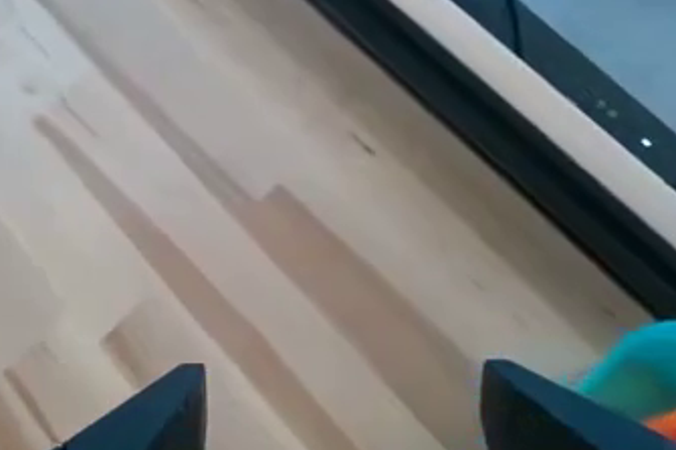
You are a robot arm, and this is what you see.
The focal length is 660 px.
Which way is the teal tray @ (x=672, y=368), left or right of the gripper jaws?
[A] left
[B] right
[B] right

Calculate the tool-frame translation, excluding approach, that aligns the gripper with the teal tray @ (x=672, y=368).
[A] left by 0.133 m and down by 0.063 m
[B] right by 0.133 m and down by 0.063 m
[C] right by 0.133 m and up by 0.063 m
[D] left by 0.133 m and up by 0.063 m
[B] right by 0.133 m and down by 0.063 m

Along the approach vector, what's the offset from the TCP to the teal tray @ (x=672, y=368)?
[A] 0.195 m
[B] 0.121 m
[B] 0.121 m

